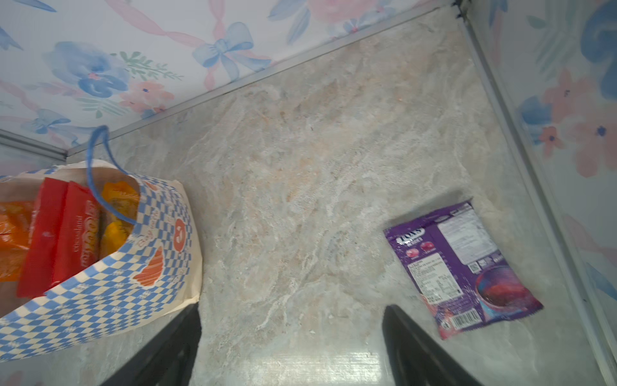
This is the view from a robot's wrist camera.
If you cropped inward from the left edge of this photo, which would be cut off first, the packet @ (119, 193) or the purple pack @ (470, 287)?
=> the packet
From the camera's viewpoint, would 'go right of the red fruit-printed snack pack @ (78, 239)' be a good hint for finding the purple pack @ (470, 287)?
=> yes
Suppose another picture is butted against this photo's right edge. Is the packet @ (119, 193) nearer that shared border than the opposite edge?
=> no
